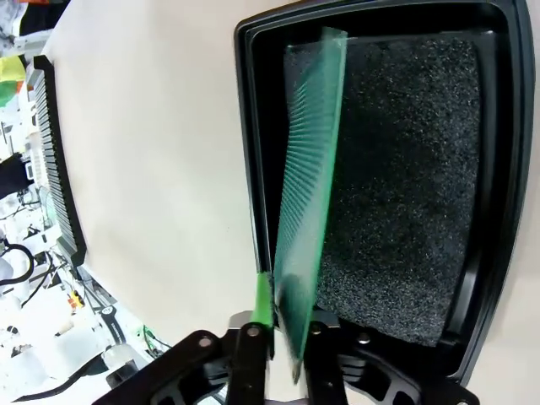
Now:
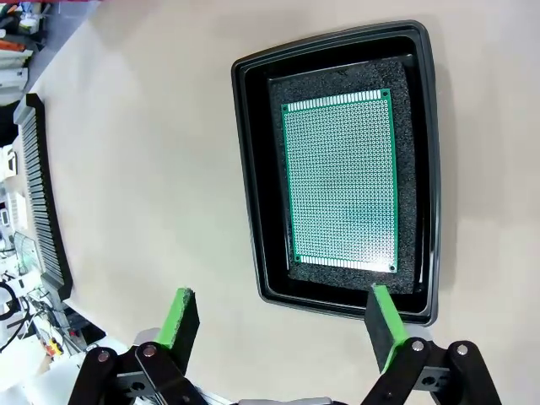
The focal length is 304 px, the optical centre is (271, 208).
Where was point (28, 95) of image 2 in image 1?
[36, 58]
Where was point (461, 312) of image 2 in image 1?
[489, 368]
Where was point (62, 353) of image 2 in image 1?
[83, 305]
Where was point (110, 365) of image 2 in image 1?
on the gripper
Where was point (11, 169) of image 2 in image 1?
[34, 125]
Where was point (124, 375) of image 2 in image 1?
on the gripper
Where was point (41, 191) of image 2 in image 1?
[52, 155]
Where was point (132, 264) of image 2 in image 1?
[137, 242]
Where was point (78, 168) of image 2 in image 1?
[84, 135]
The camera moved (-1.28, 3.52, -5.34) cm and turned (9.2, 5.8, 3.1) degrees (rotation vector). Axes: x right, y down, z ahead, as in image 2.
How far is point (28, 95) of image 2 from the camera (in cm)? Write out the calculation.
In image 1: (36, 58)
Lens distortion: too large to triangulate
Estimated depth ≈ 48.0 cm
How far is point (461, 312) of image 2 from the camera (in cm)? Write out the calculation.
In image 1: (489, 368)
Lens distortion: too large to triangulate
Estimated depth ≈ 18.1 cm
